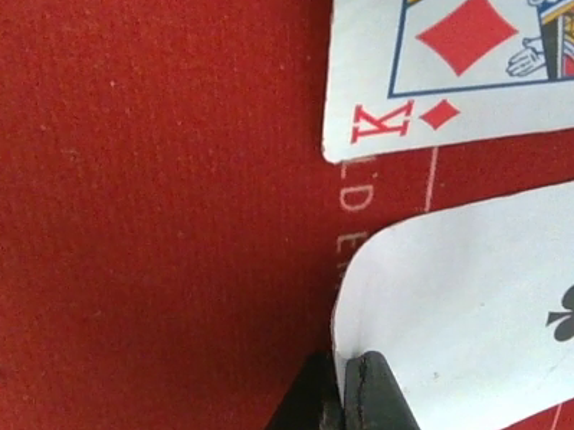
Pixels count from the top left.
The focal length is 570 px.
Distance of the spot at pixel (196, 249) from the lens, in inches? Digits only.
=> 3.1
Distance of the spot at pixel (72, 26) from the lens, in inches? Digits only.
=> 2.4
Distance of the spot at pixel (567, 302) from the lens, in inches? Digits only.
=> 4.3
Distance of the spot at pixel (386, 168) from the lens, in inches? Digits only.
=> 3.2
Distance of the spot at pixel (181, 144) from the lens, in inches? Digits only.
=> 2.8
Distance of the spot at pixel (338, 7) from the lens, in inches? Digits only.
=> 2.6
